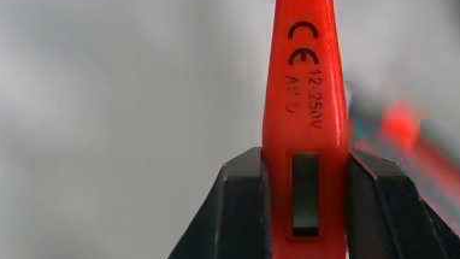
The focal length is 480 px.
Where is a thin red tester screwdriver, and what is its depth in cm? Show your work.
Pixel: (305, 113)
Edges: (264, 120), (347, 120)
Size in pixels = 347 - 264 = 83 px
True size ~ 1.6 cm
Depth = focal length * true size / size in pixels = 480 * 1.6 / 83 = 9.3 cm
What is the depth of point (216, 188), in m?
0.08
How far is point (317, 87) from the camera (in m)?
0.09
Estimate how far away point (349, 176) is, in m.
0.09
